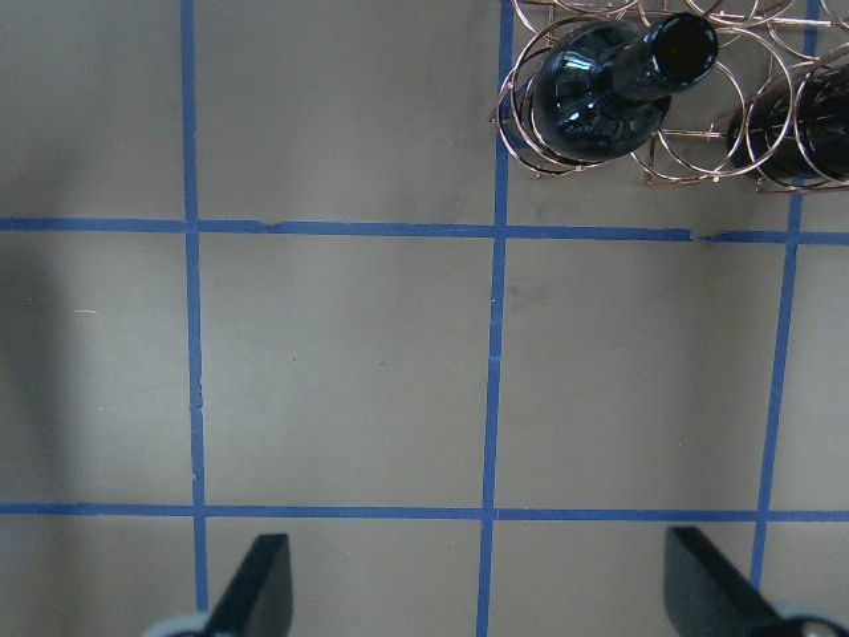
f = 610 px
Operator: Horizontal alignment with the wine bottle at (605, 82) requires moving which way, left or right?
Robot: right
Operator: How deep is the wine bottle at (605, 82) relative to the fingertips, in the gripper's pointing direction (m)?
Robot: 0.14
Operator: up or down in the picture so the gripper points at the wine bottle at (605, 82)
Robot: up
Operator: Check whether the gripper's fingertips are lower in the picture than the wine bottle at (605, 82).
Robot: yes
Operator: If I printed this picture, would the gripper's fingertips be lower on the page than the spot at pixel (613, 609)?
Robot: no
